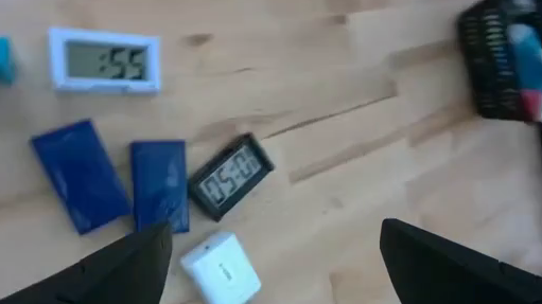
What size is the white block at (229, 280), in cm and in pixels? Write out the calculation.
Physical size ≈ 4.9 cm
Edge pixels: (202, 242), (245, 303)
Size in pixels = sqrt((245 - 202)^2 + (303 - 242)^2) = 75 px
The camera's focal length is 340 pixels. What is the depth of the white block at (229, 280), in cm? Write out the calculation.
Distance = focal length * physical size / size in pixels = 340 * 4.9 / 75 = 22.2 cm
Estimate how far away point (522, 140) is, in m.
0.46
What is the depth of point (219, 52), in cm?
25.3
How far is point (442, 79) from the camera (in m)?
0.38
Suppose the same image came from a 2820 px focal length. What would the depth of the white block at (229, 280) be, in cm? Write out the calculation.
Distance = focal length * physical size / size in pixels = 2820 * 4.9 / 75 = 184.2 cm
